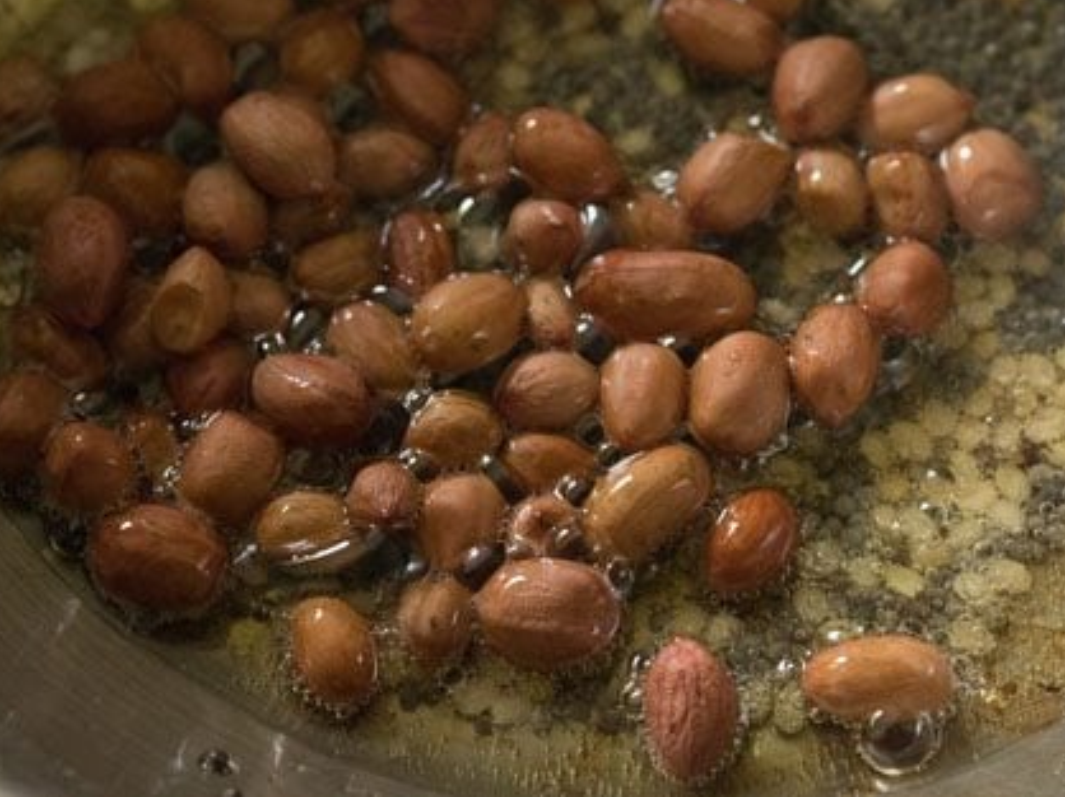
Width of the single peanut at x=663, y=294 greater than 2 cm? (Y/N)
N
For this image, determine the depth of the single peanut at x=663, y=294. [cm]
25.8 cm
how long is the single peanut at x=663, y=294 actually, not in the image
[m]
0.017 m
